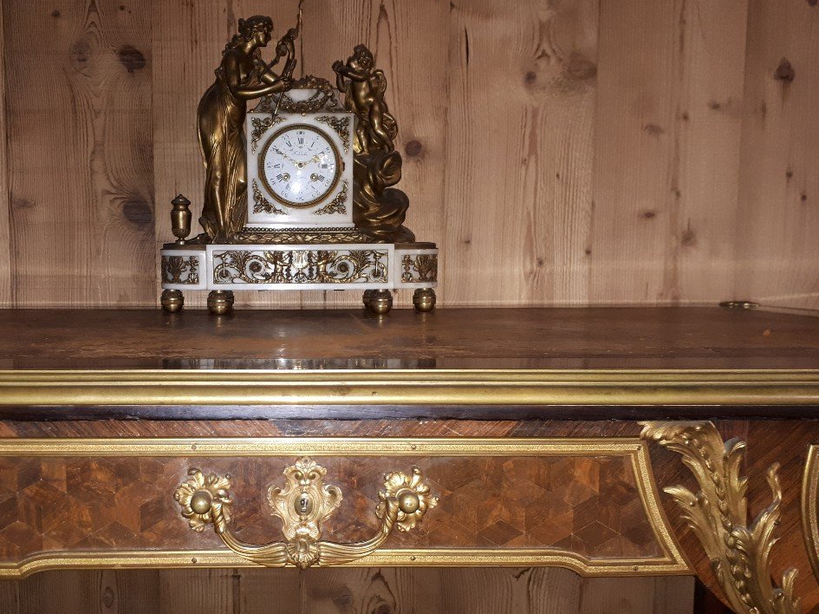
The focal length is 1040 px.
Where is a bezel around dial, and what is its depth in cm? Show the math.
Position in the image: (334, 154)
Edge pixels: (263, 139), (334, 192)
Apparent size = sqrt((334 - 263)^2 + (192 - 139)^2) = 89 px
True size ≈ 10.9 cm
Distance = focal length * true size / apparent size = 1040 * 10.9 / 89 = 127.4 cm
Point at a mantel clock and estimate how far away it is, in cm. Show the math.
Position in the image: (295, 186)
Edge pixels: (258, 16), (321, 289)
Apparent size = sqrt((321 - 258)^2 + (289 - 16)^2) = 280 px
True size ≈ 34.4 cm
Distance = focal length * true size / apparent size = 1040 * 34.4 / 280 = 127.8 cm
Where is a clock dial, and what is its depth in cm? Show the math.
Position in the image: (299, 166)
Edge pixels: (298, 207), (301, 125)
Apparent size = sqrt((301 - 298)^2 + (207 - 125)^2) = 82 px
True size ≈ 10.1 cm
Distance = focal length * true size / apparent size = 1040 * 10.1 / 82 = 128.1 cm
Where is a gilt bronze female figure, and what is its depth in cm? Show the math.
Position in the image: (231, 120)
Edge pixels: (211, 237), (261, 16)
Apparent size = sqrt((261 - 211)^2 + (237 - 16)^2) = 227 px
True size ≈ 28.3 cm
Distance = focal length * true size / apparent size = 1040 * 28.3 / 227 = 129.7 cm
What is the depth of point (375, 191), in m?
1.314
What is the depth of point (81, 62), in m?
1.441
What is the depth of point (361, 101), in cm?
132.0
